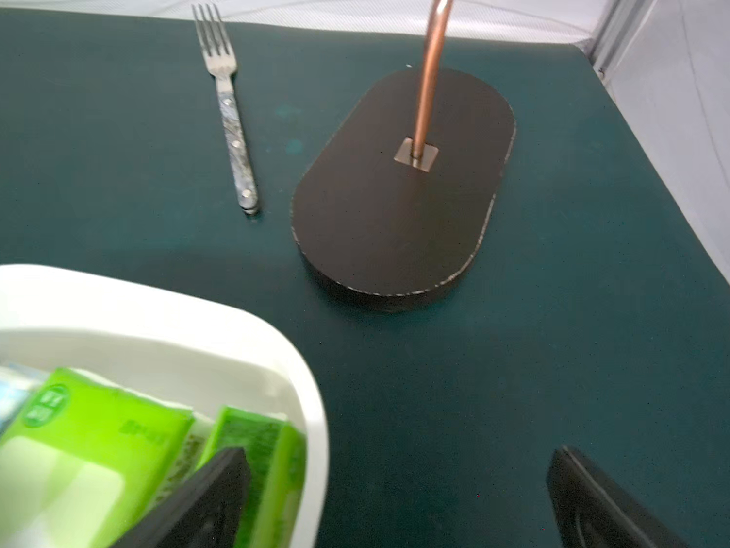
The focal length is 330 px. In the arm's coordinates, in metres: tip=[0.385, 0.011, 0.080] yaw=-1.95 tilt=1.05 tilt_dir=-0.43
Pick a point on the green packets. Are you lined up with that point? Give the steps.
Green packets: at (82, 455)
Where the gripper would land if lowered vertically: (383, 491)
Gap right in the picture ≈ -0.098 m
Gap up in the picture ≈ 0.005 m
Picture right, in the arm's axes = (cos(yaw), sin(yaw)) = (cos(-1.95), sin(-1.95)) = (-0.370, -0.929)
Picture up, in the arm's axes = (-sin(yaw), cos(yaw)) = (0.929, -0.370)
Move = gap right × picture right + gap up × picture up = -0.098 × (-0.370, -0.929) + 0.005 × (0.929, -0.370) = (0.041, 0.089) m
New position = tip + move = (0.385, 0.011) + (0.041, 0.089) = (0.426, 0.100) m
Distance to move = √(0.041² + 0.089²) = 0.098 m
Lined up (within 0.02 m)? 0.098 ≥ 0.02, so no
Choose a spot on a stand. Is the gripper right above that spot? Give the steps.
Stand: at (398, 201)
Where the gripper would land if lowered vertically: (383, 491)
Gap right in the picture ≈ 0.006 m
Gap up in the picture ≈ 0.157 m
Picture right, in the arm's axes = (cos(yaw), sin(yaw)) = (cos(-1.95), sin(-1.95)) = (-0.370, -0.929)
Picture up, in the arm's axes = (-sin(yaw), cos(yaw)) = (0.929, -0.370)
Move = gap right × picture right + gap up × picture up = 0.006 × (-0.370, -0.929) + 0.157 × (0.929, -0.370) = (0.144, -0.064) m
New position = tip + move = (0.385, 0.011) + (0.144, -0.064) = (0.529, -0.053) m
Distance to move = √(0.144² + (-0.064)²) = 0.158 m
Lined up (within 0.02 m)? 0.158 ≥ 0.02, so no
